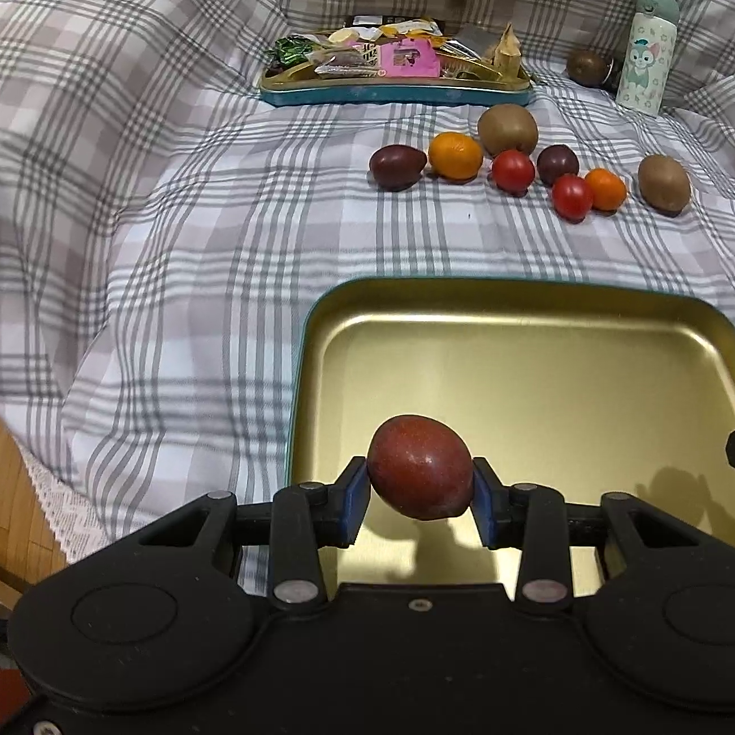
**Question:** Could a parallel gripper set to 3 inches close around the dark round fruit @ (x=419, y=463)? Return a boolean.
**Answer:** true

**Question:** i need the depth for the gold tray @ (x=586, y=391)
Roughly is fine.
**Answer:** That's 10 inches.

